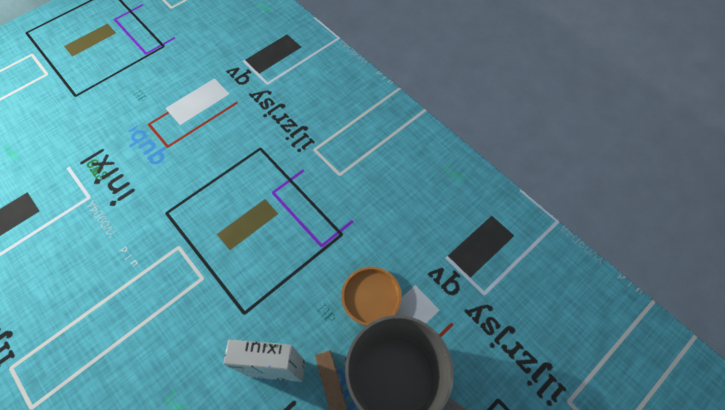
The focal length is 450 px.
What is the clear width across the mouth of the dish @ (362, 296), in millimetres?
53
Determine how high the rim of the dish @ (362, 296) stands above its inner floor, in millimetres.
7
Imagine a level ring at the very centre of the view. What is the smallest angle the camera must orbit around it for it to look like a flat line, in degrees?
63
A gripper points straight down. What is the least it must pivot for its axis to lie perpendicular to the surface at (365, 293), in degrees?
0
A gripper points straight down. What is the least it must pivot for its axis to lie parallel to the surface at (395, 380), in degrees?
90
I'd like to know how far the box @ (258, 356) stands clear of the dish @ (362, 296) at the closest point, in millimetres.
56
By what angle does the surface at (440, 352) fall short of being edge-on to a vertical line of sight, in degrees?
5
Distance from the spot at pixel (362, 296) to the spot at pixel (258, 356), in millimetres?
134
